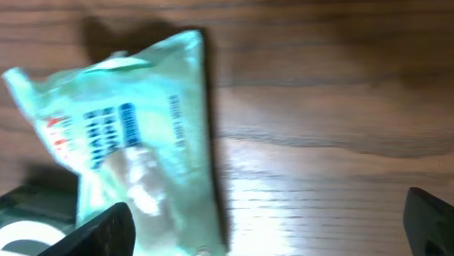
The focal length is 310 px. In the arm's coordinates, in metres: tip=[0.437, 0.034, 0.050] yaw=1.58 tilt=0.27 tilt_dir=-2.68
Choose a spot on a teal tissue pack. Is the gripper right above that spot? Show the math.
Teal tissue pack: pixel (115, 112)
Spot straight below the gripper: (274, 159)
Gap right in the image: about -0.059 m
Gap up in the image: about 0.030 m
Image right, in the arm's axes = (cos(yaw), sin(yaw)) = (cos(1.58), sin(1.58)) = (-0.009, 1.000)
Image up, in the arm's axes = (-sin(yaw), cos(yaw)) = (-1.000, -0.009)
Move = gap right * image right + gap up * image up = -0.059 * (-0.009, 1.000) + 0.030 * (-1.000, -0.009) = (-0.029, -0.059) m
Goal = tip + move = (0.437, 0.034) + (-0.029, -0.059) = (0.408, -0.025) m
Distance to move = sqrt((-0.029)^2 + (-0.059)^2) = 0.066 m
Lined up (within 0.02 m)? 0.066 >= 0.02, so no
